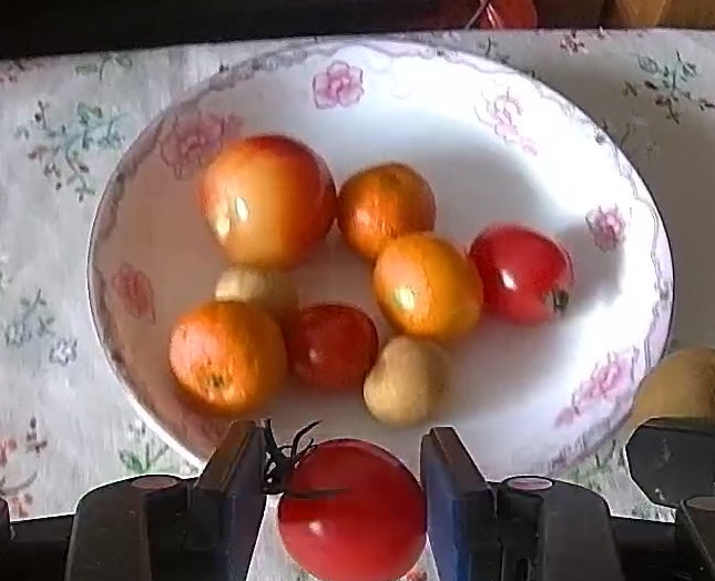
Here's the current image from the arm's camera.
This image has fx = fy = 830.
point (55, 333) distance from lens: 26.7 centimeters
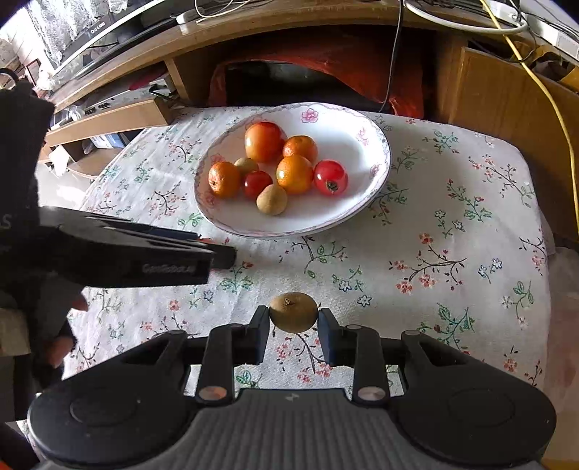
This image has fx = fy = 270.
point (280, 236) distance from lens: 18.9 centimeters
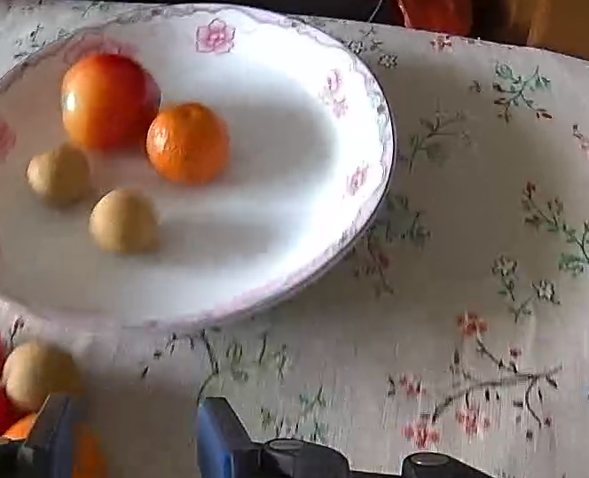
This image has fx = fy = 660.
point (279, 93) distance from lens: 29.6 centimeters
